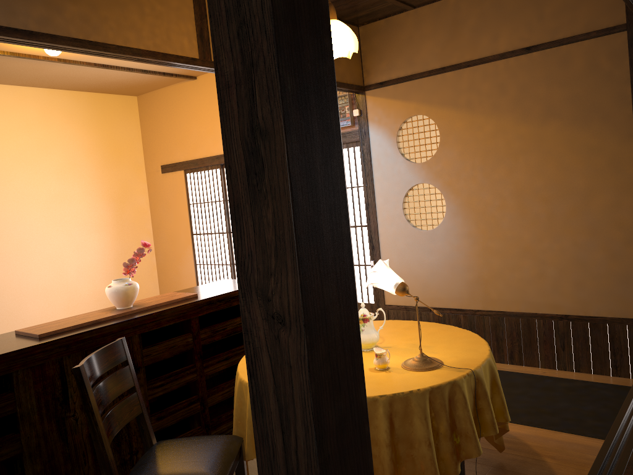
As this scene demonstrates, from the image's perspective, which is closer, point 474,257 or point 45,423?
point 45,423

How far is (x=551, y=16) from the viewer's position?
403 centimetres

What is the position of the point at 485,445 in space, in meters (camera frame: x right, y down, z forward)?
(0.98, 1.30, 3.17)

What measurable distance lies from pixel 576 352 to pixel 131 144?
569 centimetres

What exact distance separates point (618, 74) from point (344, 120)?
2323 mm

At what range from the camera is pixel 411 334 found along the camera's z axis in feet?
10.2

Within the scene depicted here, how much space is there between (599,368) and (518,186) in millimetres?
1478

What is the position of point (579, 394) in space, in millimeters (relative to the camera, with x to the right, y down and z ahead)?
(1800, 1181, 3750)

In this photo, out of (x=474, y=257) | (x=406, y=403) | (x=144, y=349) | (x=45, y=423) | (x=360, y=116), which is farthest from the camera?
(x=360, y=116)

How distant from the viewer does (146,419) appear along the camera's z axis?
102 inches

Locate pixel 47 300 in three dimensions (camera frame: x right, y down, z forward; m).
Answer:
(-3.05, 0.90, 6.23)

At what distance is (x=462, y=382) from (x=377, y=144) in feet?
9.95

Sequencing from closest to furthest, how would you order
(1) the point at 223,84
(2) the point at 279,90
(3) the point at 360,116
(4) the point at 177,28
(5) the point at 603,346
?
(2) the point at 279,90
(1) the point at 223,84
(4) the point at 177,28
(5) the point at 603,346
(3) the point at 360,116

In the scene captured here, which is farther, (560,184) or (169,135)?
(169,135)

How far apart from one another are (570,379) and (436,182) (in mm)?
1857

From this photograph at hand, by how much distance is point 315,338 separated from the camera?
0.64 meters

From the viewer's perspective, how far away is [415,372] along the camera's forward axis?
97.9 inches

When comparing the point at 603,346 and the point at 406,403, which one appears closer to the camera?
the point at 406,403

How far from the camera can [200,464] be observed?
2.26 m

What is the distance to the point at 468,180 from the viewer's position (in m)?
4.55

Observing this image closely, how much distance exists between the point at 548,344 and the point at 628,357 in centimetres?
55

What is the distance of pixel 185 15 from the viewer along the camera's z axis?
11.4 feet

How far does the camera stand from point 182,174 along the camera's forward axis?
6847 millimetres
